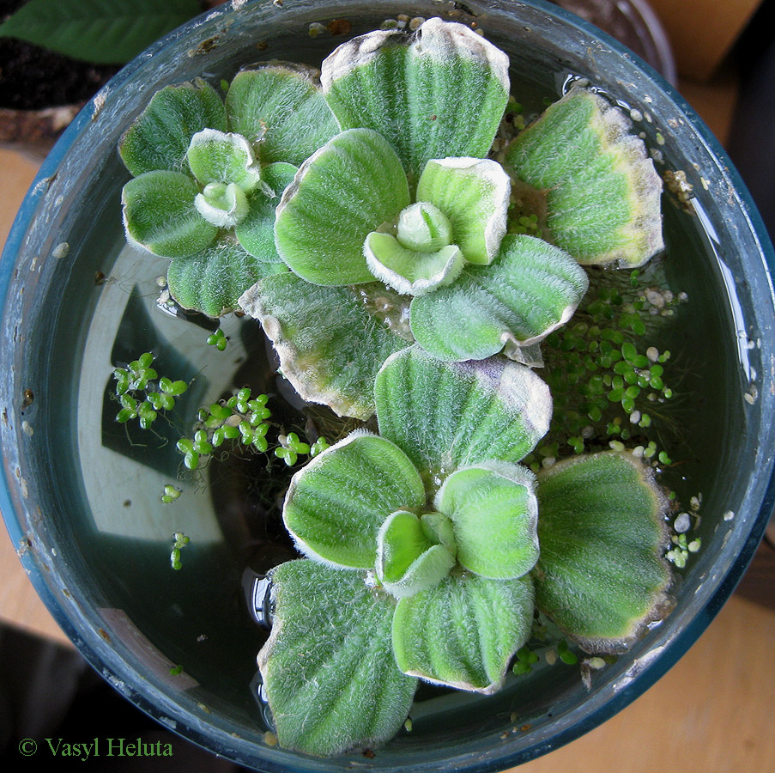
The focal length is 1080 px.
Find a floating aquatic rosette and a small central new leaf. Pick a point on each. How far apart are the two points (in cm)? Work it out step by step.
Floating aquatic rosette: at (447, 552), depth ≈ 19.1 cm
Small central new leaf: at (411, 264), depth ≈ 19.2 cm
Difference in the image plane ≈ 5.1 cm
Depth difference = 19.2 − 19.1 = 0.1 cm
Distance = √(difference in the image plane² + depth difference²) = √(5.1² + 0.1²) = 5.1 cm
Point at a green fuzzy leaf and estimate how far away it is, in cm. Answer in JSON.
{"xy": [601, 550], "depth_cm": 20.2}
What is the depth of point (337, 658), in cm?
20.2
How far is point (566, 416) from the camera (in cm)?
22.4
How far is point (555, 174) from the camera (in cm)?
20.6
